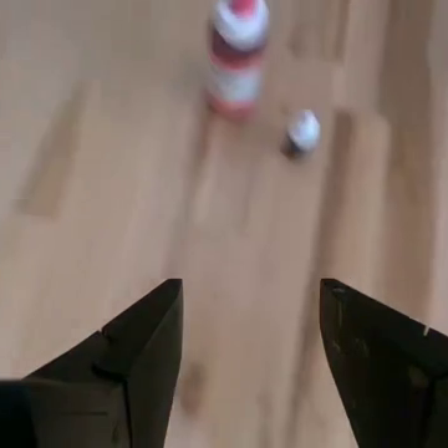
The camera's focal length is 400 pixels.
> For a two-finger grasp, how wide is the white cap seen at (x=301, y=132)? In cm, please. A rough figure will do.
~2 centimetres.
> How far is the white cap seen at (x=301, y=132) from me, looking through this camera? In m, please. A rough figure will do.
~0.26 metres.
